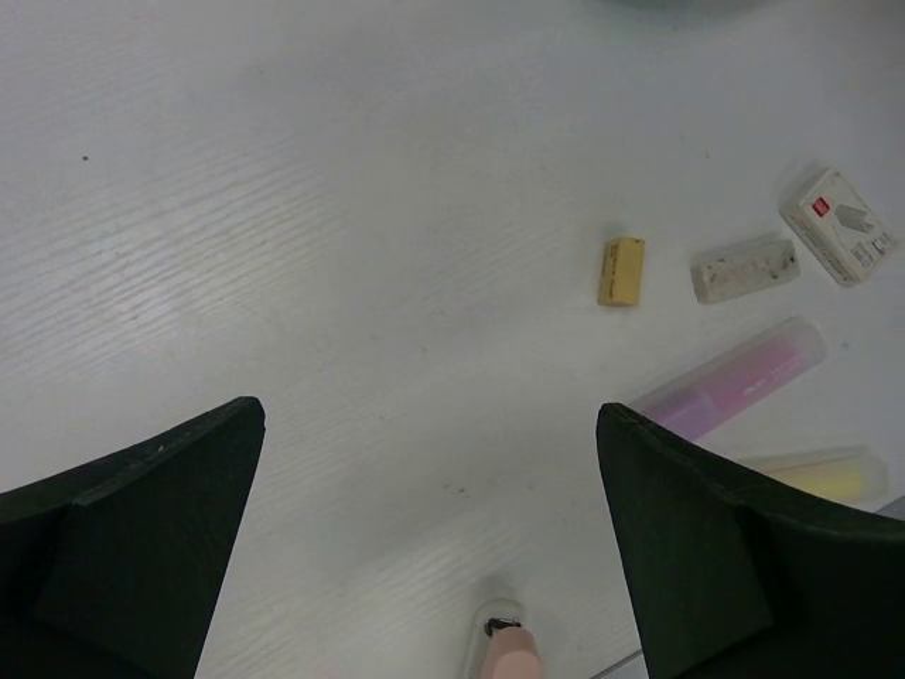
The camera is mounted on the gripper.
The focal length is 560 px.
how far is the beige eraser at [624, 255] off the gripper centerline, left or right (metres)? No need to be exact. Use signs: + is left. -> -0.09
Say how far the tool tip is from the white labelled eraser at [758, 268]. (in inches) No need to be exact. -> 9
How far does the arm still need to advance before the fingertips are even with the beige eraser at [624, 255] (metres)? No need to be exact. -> 0.12
